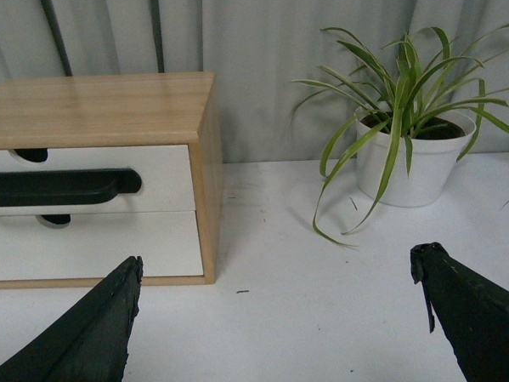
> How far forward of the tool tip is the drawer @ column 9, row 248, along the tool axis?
about 23.1 cm
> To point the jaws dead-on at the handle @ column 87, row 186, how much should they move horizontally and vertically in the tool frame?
left 15.4 cm and down 9.7 cm
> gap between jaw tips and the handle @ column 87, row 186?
about 27.2 cm
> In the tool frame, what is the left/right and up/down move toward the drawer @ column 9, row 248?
left 28.1 cm and down 19.9 cm
